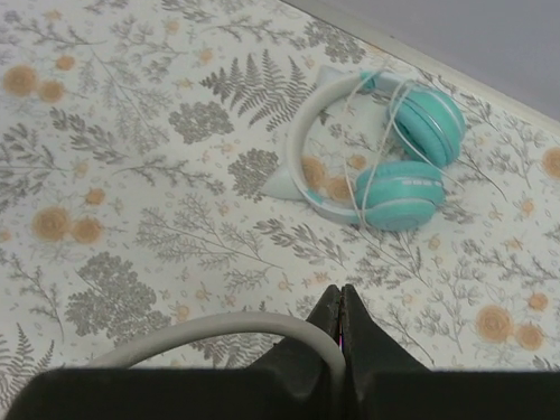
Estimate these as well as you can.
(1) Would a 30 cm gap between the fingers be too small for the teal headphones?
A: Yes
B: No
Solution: B: No
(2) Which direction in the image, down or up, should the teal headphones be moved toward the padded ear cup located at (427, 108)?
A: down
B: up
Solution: B: up
